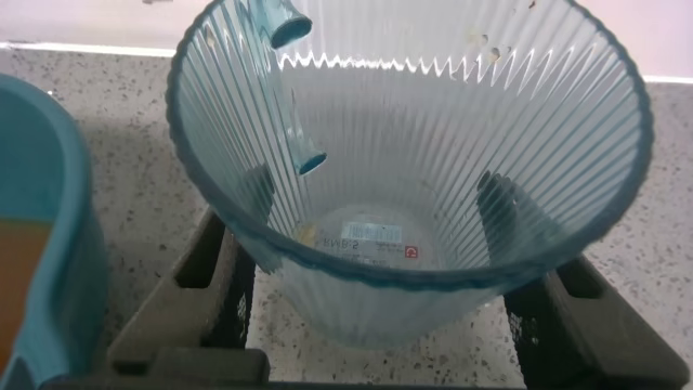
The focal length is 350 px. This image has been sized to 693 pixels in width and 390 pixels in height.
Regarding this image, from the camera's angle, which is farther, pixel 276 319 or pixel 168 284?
pixel 276 319

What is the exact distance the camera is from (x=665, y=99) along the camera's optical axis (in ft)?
0.846

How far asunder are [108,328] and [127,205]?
0.209 feet

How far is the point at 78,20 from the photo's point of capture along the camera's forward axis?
0.746 feet

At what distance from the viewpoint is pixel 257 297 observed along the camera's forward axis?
6.57 inches

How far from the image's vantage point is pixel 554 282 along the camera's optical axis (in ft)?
0.268

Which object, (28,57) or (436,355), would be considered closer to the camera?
(436,355)

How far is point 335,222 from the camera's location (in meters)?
0.175

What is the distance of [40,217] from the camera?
0.164 m

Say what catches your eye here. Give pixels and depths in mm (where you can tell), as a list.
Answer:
- cup (412,129)
- liquid (16,283): 157 mm

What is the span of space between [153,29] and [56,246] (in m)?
0.197

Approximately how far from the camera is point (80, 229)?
0.312 feet

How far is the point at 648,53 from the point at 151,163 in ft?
1.116

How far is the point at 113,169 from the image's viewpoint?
0.197 metres

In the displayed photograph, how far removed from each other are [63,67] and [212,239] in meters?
0.234

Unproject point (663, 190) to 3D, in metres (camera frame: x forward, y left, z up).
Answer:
(0.215, -0.198, 0.005)

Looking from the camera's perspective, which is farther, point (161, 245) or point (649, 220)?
point (649, 220)

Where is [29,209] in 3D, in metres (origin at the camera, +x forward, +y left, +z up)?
(0.162, 0.146, -0.005)
